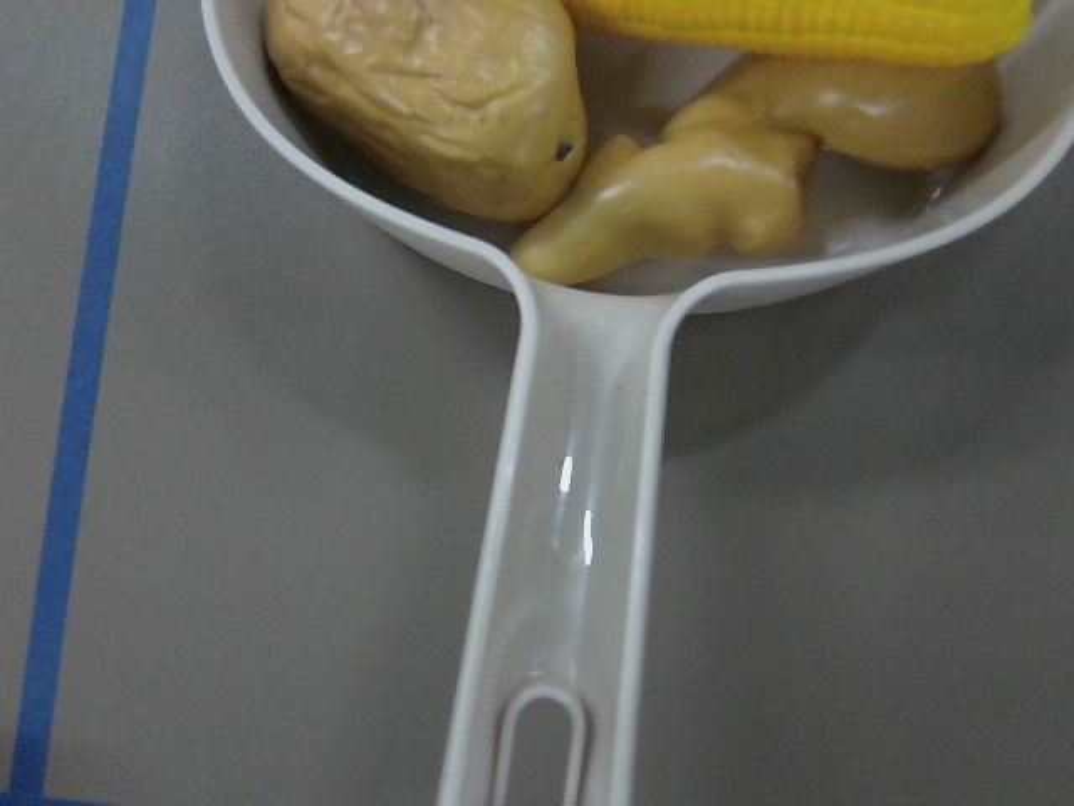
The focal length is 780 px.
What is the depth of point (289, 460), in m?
0.222
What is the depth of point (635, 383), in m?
0.167
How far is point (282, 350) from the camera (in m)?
0.225
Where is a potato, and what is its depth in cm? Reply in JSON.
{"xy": [457, 93], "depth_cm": 17.7}
